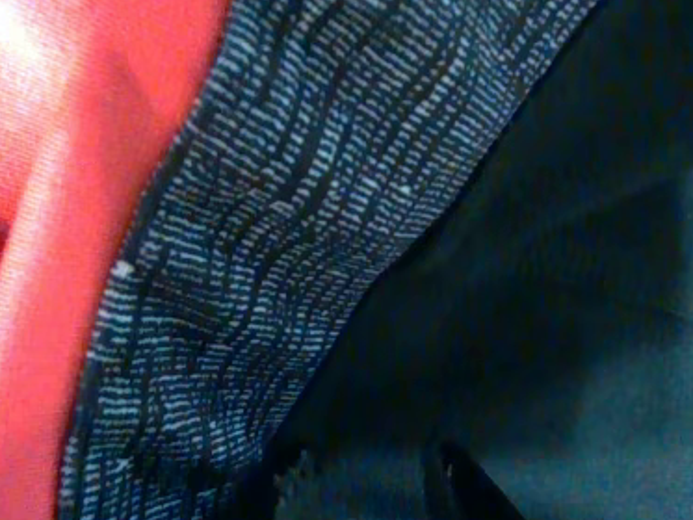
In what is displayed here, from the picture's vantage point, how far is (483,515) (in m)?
0.07

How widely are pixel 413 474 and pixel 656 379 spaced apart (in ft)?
0.17

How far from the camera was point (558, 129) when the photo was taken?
0.10 metres

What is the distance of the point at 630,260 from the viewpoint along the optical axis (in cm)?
11.2

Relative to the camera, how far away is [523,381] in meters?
0.11

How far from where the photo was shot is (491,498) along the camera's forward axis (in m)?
0.07

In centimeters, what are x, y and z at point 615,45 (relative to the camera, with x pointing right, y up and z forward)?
(4.8, 3.8, 10.4)

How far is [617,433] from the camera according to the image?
116 millimetres

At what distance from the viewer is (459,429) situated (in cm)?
10.9

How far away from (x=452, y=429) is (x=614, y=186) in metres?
0.05

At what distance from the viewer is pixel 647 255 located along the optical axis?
4.43 inches

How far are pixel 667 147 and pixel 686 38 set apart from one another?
0.066ft

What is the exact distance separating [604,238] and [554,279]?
0.01 metres

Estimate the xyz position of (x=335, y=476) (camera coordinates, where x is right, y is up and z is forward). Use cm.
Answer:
(-0.2, -3.7, 10.4)

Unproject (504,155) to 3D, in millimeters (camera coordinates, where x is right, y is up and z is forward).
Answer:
(27, 18, 103)

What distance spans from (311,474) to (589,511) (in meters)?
0.06

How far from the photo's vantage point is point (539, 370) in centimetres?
11.1
